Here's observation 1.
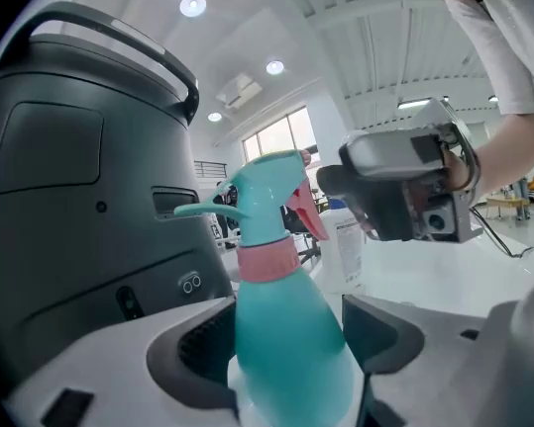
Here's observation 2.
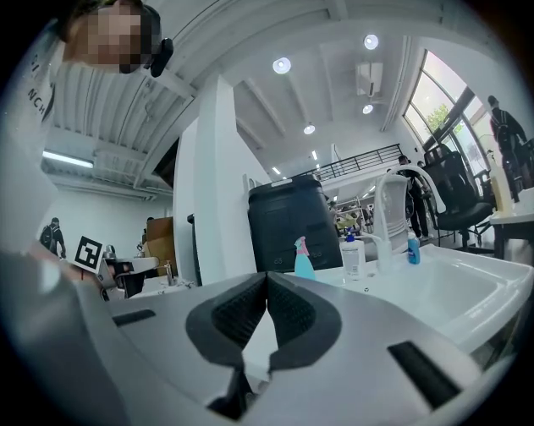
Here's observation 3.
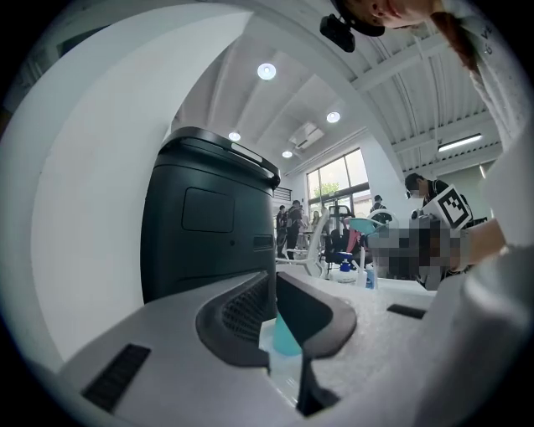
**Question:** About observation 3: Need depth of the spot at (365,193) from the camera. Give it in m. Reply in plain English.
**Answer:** It's roughly 3.898 meters from the lens.

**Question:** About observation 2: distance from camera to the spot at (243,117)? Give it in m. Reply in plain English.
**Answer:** Maybe 4.000 meters.

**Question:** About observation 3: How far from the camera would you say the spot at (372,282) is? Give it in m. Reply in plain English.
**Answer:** Maybe 0.402 meters.

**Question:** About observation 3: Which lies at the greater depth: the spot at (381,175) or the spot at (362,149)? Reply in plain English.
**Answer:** The farther one is the spot at (362,149).

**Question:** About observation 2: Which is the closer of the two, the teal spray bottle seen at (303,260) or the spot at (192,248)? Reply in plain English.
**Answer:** It's the teal spray bottle seen at (303,260).

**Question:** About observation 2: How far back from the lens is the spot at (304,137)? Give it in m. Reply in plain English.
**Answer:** I'd estimate 4.954 meters.

